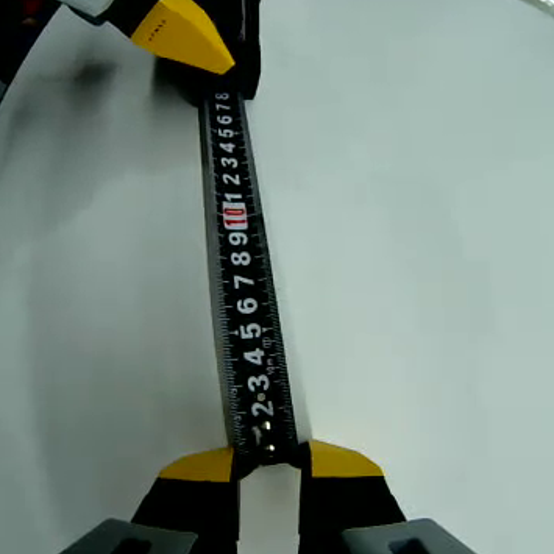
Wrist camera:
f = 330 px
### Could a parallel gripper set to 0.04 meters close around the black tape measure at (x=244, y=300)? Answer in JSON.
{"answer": true}

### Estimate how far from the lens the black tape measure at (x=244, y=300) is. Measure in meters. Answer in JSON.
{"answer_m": 0.121}

